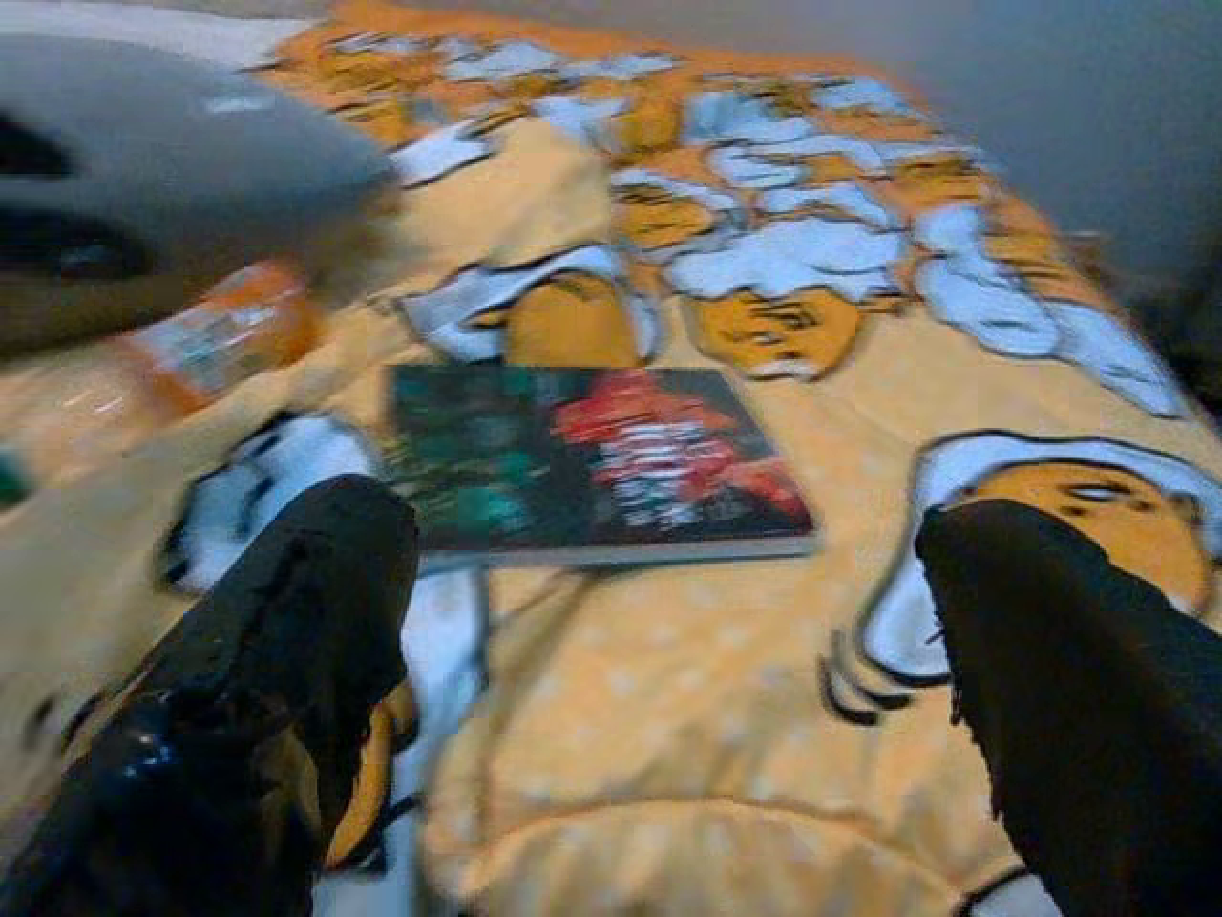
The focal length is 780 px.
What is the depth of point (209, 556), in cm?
33.2
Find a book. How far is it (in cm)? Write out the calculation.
Location: (583, 459)
Edge pixels: (382, 455), (787, 472)
Span in the image = sqrt((787 - 382)**2 + (472 - 455)**2) = 405 px
Real span ~ 20.1 cm
Depth = focal length * real span / span in the image = 780 * 20.1 / 405 = 38.7 cm
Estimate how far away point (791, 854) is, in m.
0.288
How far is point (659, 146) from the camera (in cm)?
82.1
